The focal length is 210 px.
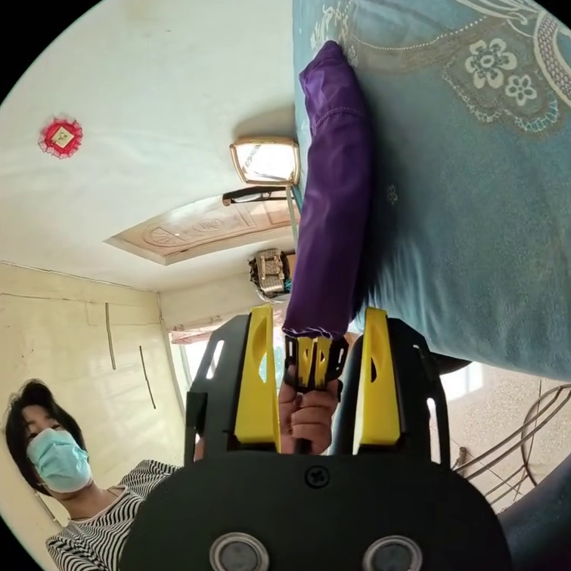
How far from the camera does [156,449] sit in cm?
262.1

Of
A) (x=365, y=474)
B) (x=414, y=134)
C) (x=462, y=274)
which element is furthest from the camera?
(x=414, y=134)

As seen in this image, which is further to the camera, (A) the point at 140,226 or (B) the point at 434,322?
(A) the point at 140,226

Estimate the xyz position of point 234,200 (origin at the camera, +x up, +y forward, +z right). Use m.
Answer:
(0.701, 1.678, -0.426)

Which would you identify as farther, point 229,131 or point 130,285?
point 130,285

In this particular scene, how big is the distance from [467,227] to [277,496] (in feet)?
0.55

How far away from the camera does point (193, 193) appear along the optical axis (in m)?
1.51

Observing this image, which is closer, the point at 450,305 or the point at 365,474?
the point at 365,474

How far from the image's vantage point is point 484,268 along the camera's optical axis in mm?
92

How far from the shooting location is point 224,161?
1237 mm

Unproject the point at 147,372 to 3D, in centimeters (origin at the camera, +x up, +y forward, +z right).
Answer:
(-142.8, 317.4, -252.6)

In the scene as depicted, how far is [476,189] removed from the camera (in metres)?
0.09

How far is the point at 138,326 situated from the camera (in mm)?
3257

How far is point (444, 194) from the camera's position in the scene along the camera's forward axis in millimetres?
121

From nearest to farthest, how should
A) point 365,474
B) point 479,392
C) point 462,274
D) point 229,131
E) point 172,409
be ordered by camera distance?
point 365,474 → point 462,274 → point 479,392 → point 229,131 → point 172,409

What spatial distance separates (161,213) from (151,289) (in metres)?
2.57

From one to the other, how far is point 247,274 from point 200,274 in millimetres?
806

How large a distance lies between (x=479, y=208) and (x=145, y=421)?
4271 millimetres

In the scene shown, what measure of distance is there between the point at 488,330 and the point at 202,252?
2958 millimetres

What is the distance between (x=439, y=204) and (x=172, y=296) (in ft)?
14.69

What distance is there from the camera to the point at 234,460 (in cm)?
4.4

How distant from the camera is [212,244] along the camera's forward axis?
2724 millimetres

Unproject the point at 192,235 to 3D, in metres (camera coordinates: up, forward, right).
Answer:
(0.596, 2.380, -1.095)
